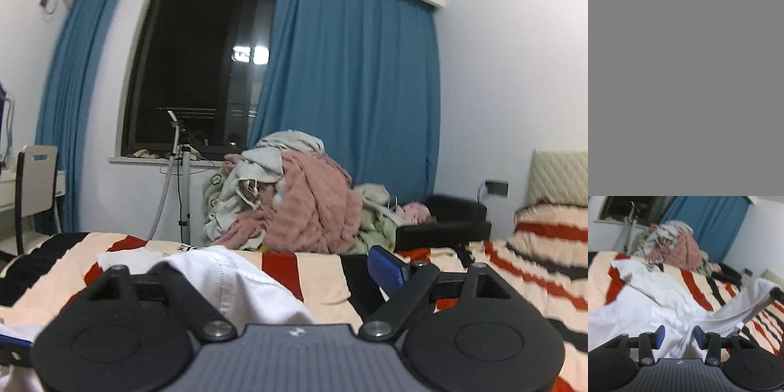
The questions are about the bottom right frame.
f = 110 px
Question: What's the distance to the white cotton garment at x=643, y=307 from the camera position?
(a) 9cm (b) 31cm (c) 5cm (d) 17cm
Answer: (b) 31cm

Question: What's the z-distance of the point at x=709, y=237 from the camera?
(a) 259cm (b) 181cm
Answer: (b) 181cm

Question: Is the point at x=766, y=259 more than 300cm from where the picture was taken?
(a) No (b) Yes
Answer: (a) No

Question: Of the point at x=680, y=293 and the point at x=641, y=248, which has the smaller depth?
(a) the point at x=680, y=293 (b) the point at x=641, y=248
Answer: (a) the point at x=680, y=293

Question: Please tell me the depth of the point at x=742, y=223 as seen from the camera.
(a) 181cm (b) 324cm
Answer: (a) 181cm

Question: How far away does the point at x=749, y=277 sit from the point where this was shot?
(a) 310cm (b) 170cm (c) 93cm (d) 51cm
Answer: (b) 170cm

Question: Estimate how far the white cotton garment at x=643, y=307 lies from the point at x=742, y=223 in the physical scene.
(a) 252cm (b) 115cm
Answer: (a) 252cm

